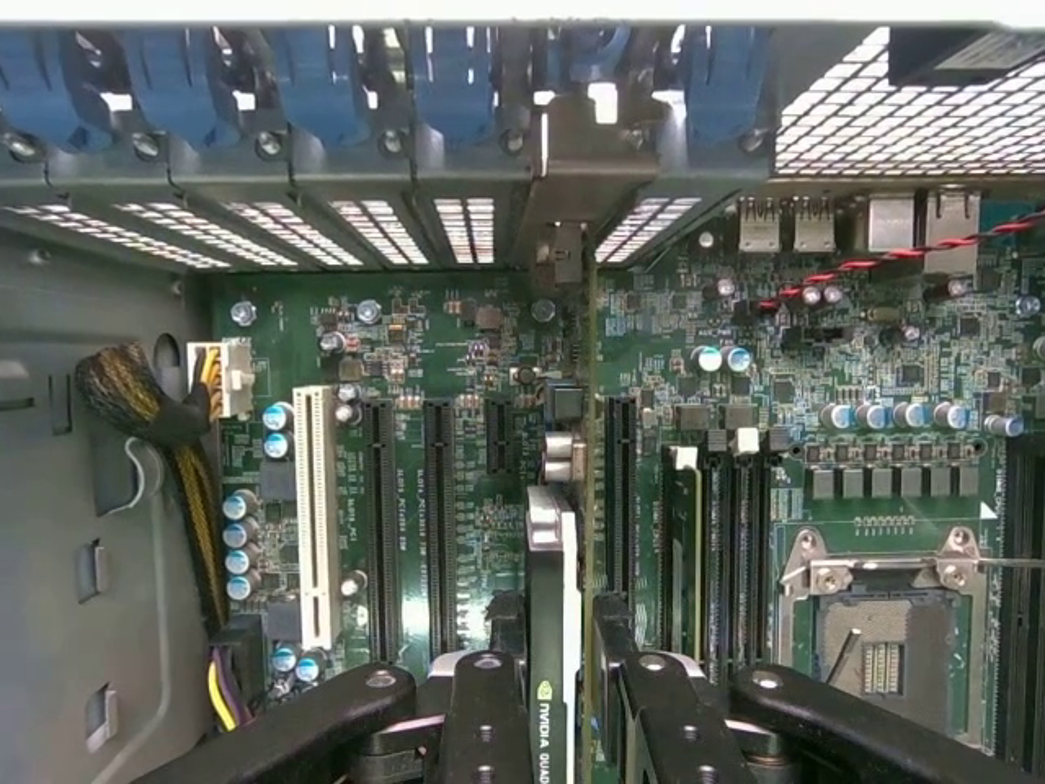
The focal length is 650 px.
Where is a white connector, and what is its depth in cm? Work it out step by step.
Location: (314, 400)
Edge pixels: (312, 386), (321, 647)
Apparent size = √((321 − 312)² + (647 − 386)²) = 261 px
Actual size ≈ 8.5 cm
Depth = focal length × actual size / apparent size = 650 × 8.5 / 261 = 21.2 cm
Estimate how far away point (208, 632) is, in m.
0.216
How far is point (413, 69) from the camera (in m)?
0.094
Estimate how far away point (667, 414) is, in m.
0.222
